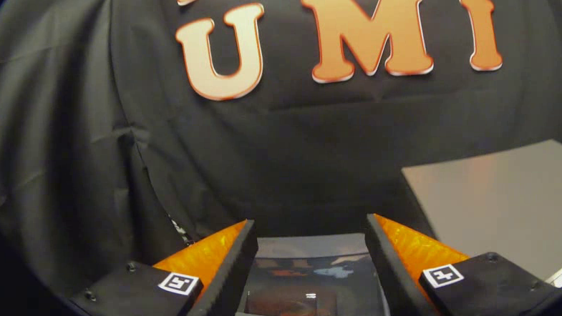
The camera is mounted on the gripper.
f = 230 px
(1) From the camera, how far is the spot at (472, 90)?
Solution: 54.1 centimetres
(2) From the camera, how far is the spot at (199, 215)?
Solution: 91.5 centimetres
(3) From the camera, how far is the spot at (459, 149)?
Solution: 62.8 centimetres
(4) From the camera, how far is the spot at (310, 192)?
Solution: 78.2 centimetres
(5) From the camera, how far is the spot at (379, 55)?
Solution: 55.6 centimetres
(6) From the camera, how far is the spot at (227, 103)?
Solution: 70.6 centimetres
